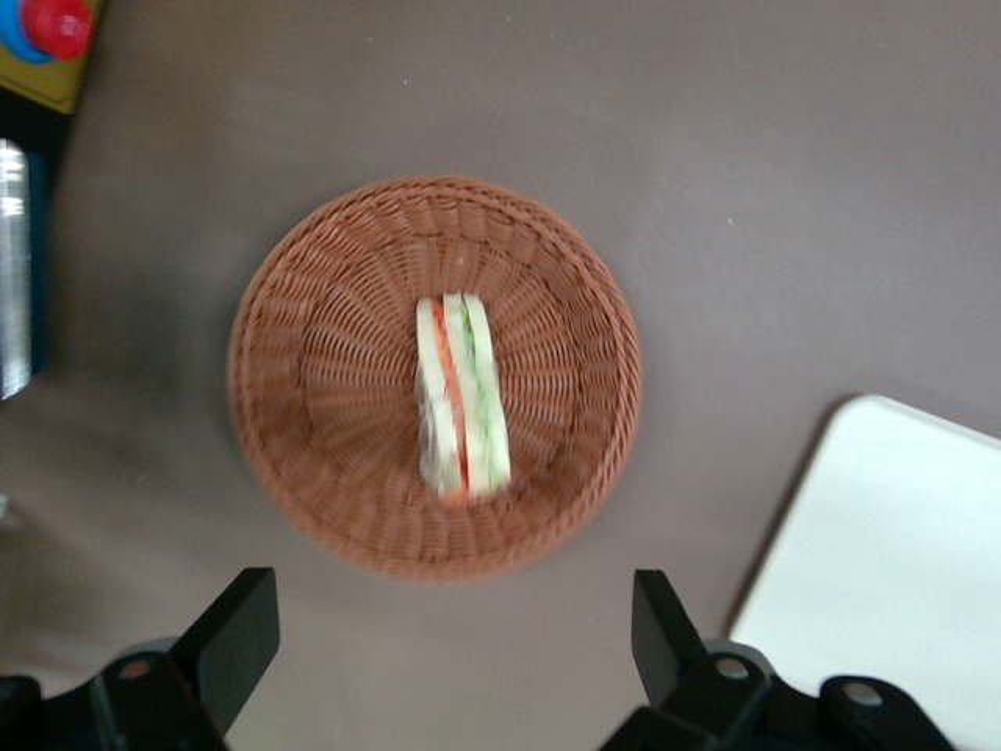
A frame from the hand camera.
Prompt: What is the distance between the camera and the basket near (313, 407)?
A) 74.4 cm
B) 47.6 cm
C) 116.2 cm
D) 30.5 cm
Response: B

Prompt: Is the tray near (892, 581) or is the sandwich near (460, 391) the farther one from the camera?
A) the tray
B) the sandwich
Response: A

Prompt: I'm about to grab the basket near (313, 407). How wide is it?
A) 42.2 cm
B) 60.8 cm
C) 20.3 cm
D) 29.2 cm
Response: D

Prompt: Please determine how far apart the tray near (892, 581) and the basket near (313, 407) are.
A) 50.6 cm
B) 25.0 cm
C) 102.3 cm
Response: A

